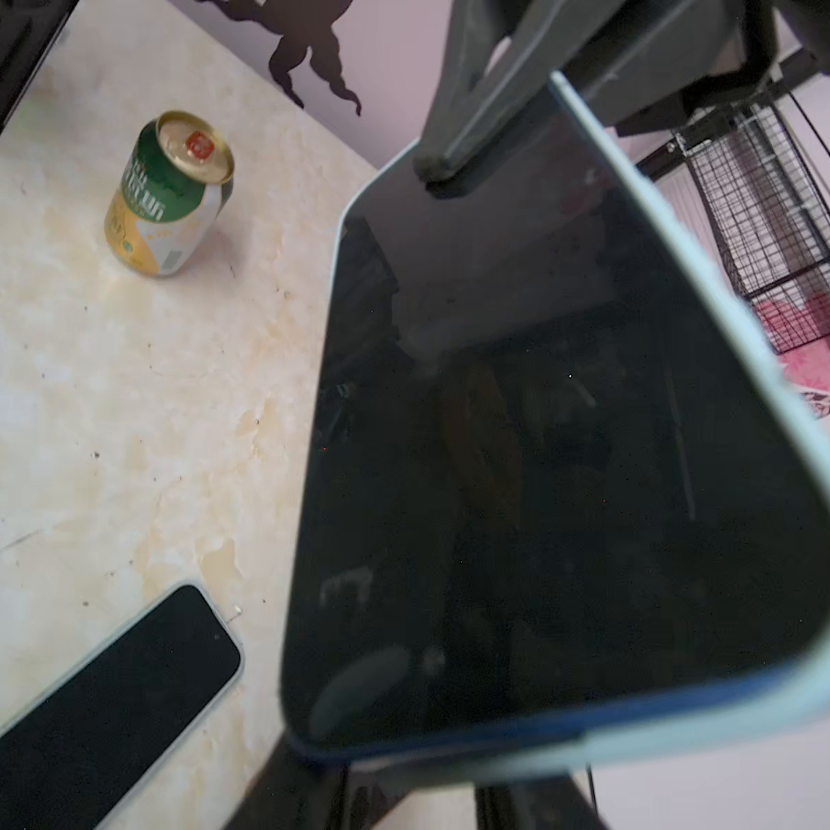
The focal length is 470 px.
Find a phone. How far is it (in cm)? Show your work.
Location: (52, 773)
Opposite edges: (50, 689), (132, 788)
Apparent span = sqrt((132 - 50)**2 + (788 - 689)**2) = 129 px
True span ~ 7.2 cm
Depth = focal length * true span / apparent span = 470 * 7.2 / 129 = 26.2 cm
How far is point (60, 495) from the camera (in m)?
0.298
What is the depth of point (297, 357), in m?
0.471
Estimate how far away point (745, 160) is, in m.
0.660
